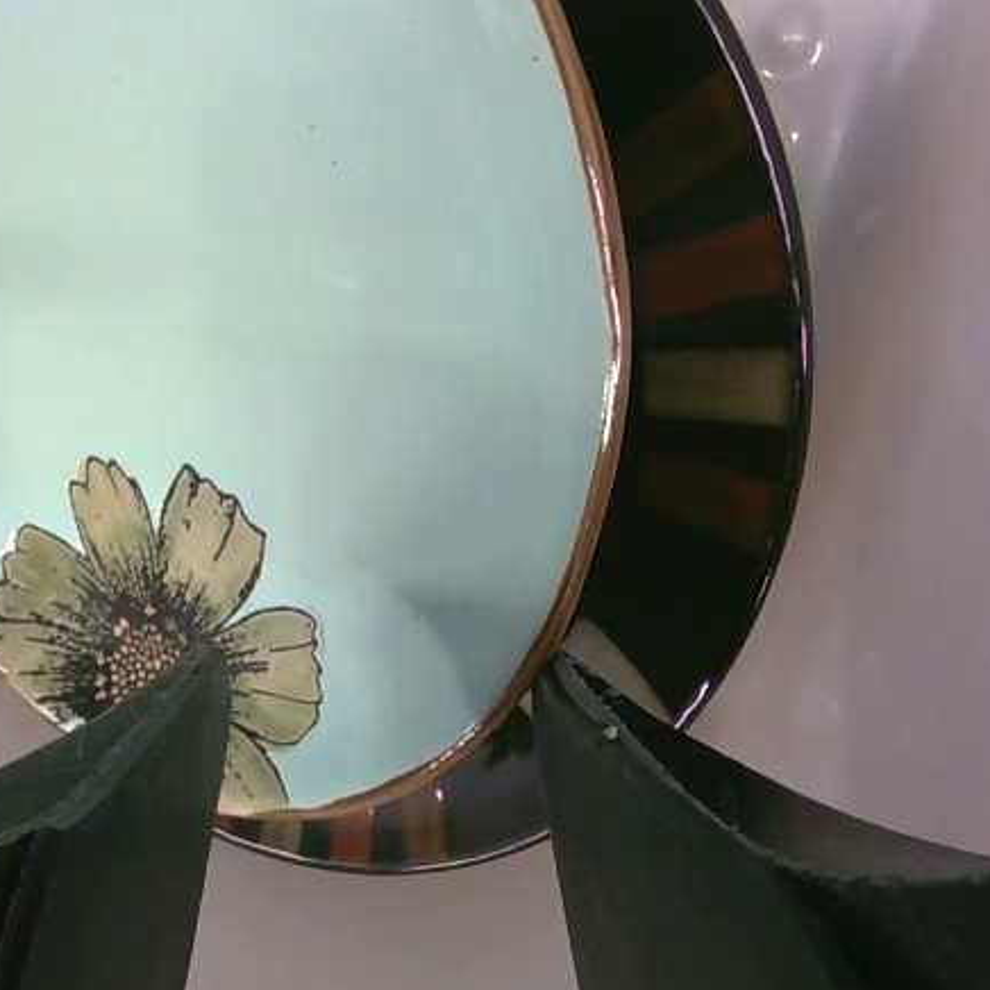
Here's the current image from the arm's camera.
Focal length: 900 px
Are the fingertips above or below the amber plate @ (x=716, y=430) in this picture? below
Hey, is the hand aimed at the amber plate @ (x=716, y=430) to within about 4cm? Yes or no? no
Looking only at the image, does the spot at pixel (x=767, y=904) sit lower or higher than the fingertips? lower
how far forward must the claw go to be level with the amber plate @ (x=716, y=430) 1.0in
